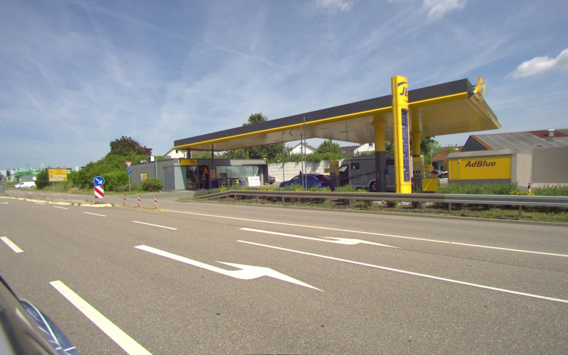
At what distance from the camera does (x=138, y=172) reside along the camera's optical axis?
122 ft

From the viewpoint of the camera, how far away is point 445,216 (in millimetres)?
10465

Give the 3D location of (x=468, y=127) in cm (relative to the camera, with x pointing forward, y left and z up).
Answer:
(2504, -1605, 408)

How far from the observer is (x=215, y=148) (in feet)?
107

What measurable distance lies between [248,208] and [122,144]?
71.8 metres

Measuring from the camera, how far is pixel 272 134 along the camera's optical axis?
78.5 ft

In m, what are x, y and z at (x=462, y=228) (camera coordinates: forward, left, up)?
(8.51, -5.26, -1.45)

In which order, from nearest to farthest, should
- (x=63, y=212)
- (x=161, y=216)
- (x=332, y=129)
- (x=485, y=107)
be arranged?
(x=161, y=216) → (x=63, y=212) → (x=485, y=107) → (x=332, y=129)

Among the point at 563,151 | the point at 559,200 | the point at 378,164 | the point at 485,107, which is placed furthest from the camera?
the point at 563,151

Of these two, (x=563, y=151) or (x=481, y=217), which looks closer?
(x=481, y=217)

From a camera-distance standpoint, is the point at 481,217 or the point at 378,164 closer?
the point at 481,217

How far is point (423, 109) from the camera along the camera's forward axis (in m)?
17.1

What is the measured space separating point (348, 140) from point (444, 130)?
8669mm

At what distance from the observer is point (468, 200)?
1026 centimetres

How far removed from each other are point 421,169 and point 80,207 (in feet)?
72.8

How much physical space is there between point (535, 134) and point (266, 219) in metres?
69.8

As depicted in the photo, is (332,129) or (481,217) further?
(332,129)

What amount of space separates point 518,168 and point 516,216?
839 cm

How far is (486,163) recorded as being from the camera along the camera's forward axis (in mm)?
16721

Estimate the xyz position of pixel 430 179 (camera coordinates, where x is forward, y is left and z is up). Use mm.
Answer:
(18923, -9688, -191)

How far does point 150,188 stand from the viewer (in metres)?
32.7

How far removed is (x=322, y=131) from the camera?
23723 mm

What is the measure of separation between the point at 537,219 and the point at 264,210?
10442 millimetres
